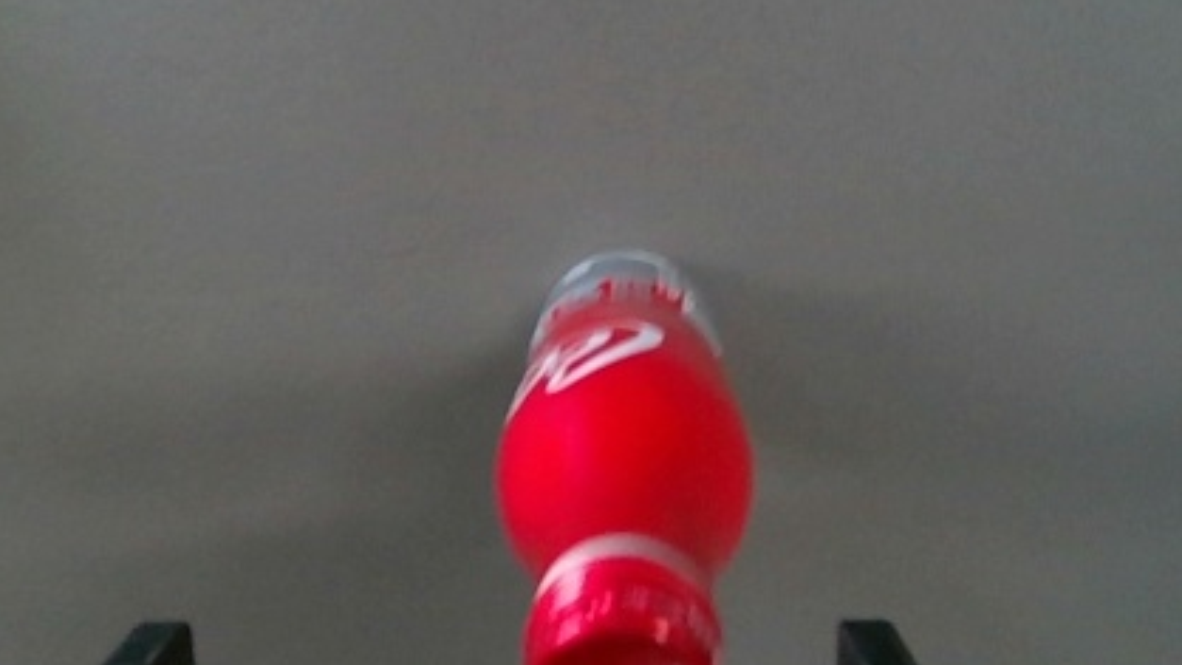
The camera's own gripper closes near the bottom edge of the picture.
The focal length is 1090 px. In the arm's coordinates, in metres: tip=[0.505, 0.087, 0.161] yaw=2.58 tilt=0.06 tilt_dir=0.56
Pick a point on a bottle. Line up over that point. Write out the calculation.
Bottle: at (623, 479)
Going straight down, the gripper lands at: (504, 642)
Error right in the image ≈ 0.017 m
Error up in the image ≈ 0.014 m
Image right, in the arm's axes = (cos(yaw), sin(yaw)) = (cos(2.58), sin(2.58)) = (-0.846, 0.533)
Image up, in the arm's axes = (-sin(yaw), cos(yaw)) = (-0.533, -0.846)
Move = error right * image right + error up * image up = 0.017 * (-0.846, 0.533) + 0.014 * (-0.533, -0.846) = (-0.022, -0.003) m
New position = tip + move = (0.505, 0.087) + (-0.022, -0.003) = (0.483, 0.084) m
Length of the move = sqrt((-0.022)^2 + (-0.003)^2) = 0.022 m
Lined up before moving (within 0.02 m)? 0.022 >= 0.02, so no
